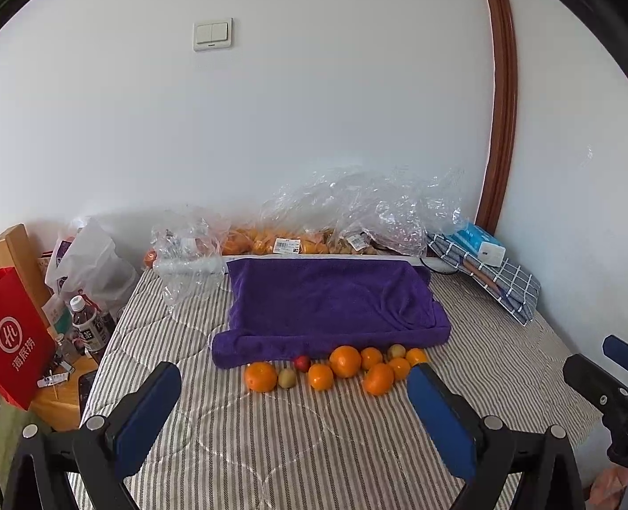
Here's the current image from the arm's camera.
Judging by eye, the spot at (111, 127) is 0.464 m from the camera.
The distance from the camera to the spot at (309, 147) is 0.599 m.
The actual distance between the spot at (186, 149) and the spot at (309, 147) is close to 0.283 m.
For the spot at (104, 393) versus the spot at (186, 149), the deeper object is the spot at (186, 149).
Looking through the camera, the spot at (377, 385) is about 0.296 m away.
